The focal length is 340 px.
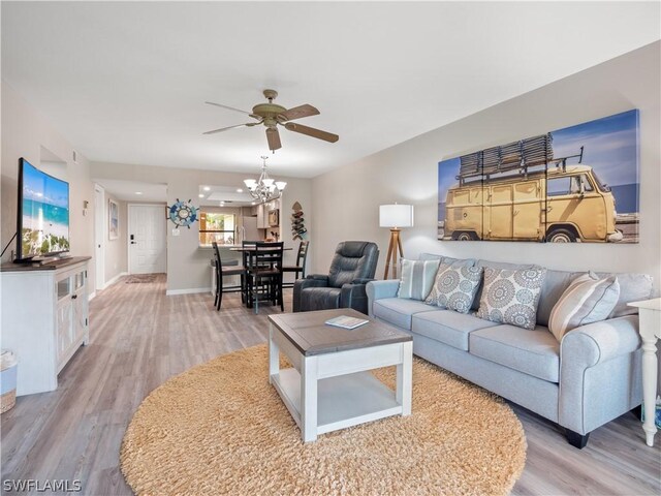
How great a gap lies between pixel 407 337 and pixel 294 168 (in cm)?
482

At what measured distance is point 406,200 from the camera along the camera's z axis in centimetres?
443

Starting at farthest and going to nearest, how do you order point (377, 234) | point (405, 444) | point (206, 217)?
point (206, 217), point (377, 234), point (405, 444)

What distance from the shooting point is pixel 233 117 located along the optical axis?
3.49m

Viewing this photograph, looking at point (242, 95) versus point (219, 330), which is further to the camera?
point (219, 330)

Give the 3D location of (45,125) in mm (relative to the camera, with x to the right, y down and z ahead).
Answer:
(-3067, -1319, 3652)

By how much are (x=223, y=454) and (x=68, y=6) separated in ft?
8.26

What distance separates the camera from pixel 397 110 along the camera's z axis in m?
3.35

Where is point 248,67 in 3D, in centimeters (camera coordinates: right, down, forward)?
(-60, -132, 249)

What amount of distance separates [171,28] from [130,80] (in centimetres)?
92

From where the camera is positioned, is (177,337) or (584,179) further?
(177,337)

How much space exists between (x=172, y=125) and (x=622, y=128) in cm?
407

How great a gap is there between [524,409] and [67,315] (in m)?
3.54

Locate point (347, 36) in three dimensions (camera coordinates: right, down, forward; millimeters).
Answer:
(106, -1314, 2107)

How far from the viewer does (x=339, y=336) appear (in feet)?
6.57

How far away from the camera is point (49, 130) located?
3760 millimetres

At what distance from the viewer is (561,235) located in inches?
105

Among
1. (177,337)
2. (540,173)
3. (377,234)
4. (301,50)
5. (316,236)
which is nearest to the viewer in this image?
(301,50)

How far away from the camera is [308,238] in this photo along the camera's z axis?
24.0 feet

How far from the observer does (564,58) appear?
236cm

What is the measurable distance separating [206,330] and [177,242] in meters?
3.01

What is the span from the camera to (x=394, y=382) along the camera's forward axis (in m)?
2.53

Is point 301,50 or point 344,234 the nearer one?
point 301,50
